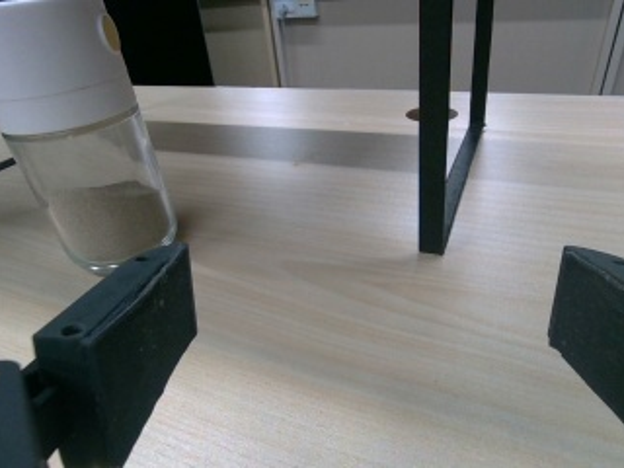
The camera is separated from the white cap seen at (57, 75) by 226 millimeters.
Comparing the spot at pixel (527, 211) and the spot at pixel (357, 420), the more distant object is the spot at pixel (527, 211).
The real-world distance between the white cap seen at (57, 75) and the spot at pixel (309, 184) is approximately 209 millimeters.
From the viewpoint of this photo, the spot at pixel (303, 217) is 334 millimeters away.
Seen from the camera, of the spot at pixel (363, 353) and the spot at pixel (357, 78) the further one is the spot at pixel (357, 78).
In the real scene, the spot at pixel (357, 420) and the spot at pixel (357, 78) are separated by 1461 millimeters, point to point.
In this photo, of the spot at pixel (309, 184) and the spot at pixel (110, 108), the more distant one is the spot at pixel (309, 184).
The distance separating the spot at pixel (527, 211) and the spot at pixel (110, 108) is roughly 290 millimeters.
